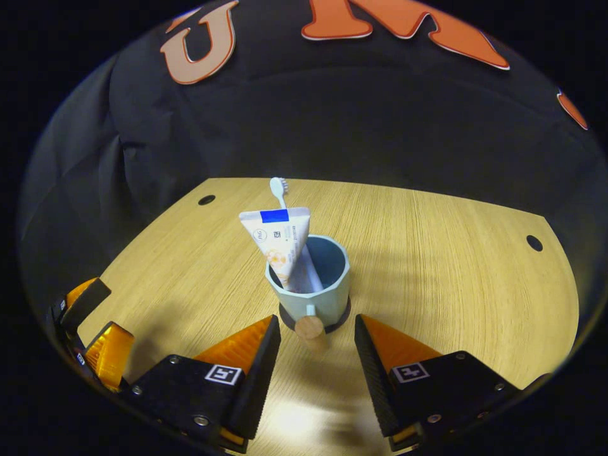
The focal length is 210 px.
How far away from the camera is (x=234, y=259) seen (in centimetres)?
34.8

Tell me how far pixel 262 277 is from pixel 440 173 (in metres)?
0.42

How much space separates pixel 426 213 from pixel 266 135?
402mm

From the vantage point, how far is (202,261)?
0.36 metres

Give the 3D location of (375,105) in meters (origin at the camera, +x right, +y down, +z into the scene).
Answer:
(0.123, -0.249, 0.286)

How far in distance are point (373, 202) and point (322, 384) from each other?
0.39 m

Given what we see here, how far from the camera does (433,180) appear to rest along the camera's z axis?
0.38 meters

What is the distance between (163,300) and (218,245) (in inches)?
6.75

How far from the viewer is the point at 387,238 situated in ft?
1.09

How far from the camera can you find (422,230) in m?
0.33

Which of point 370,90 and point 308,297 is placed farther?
point 370,90

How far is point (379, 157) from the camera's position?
1.272ft

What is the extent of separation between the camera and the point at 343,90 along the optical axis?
0.28 meters

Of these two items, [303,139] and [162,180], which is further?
[162,180]

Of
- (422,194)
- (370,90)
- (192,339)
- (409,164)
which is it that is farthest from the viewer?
(422,194)

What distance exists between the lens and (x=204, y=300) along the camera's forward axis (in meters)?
0.28

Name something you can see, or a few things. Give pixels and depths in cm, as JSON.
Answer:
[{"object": "desk", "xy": [445, 266], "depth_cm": 25.8}, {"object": "dark round coaster", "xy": [334, 326], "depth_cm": 21.5}]

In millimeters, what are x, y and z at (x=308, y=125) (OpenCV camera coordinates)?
(8, -238, 370)
